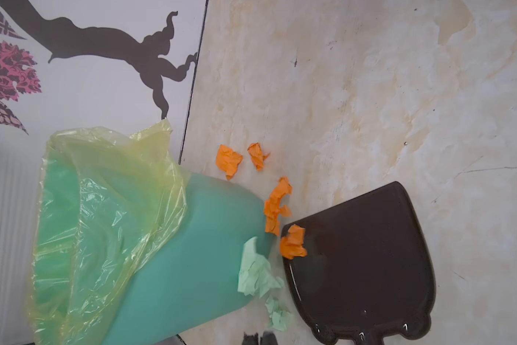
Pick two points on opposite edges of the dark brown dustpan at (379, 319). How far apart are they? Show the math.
Real size ≈ 13.9 cm
Edge pixels: (321, 342), (433, 299)
Size in the image = sqrt((433 - 321)^2 + (342 - 299)^2) = 120 px
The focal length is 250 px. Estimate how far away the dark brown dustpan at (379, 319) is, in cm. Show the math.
Distance = focal length * real size / size in the image = 250 * 13.9 / 120 = 29.0 cm
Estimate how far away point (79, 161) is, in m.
0.21
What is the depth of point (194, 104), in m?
0.57
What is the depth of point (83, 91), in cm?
48.3
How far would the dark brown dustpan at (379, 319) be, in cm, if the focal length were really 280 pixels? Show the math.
Distance = focal length * real size / size in the image = 280 * 13.9 / 120 = 32.4 cm
